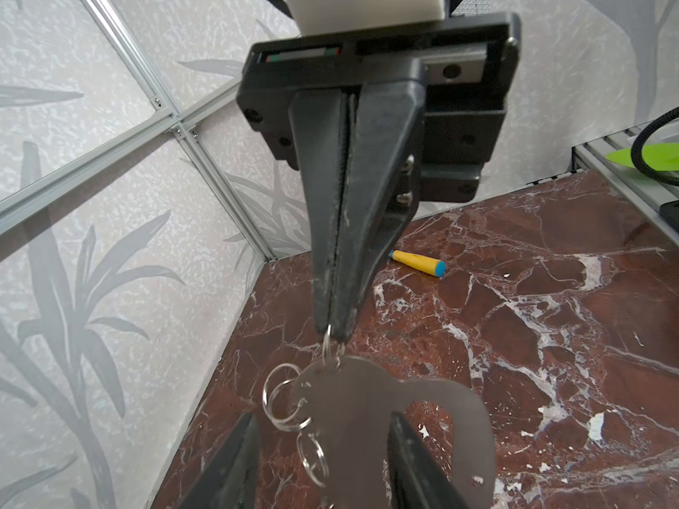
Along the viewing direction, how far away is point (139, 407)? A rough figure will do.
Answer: 47cm.
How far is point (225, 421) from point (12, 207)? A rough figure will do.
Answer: 40cm.
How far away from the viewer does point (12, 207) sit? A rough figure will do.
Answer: 36cm.
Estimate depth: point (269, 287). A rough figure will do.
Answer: 70cm.
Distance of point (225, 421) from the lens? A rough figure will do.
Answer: 47cm.
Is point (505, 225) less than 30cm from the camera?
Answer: No.
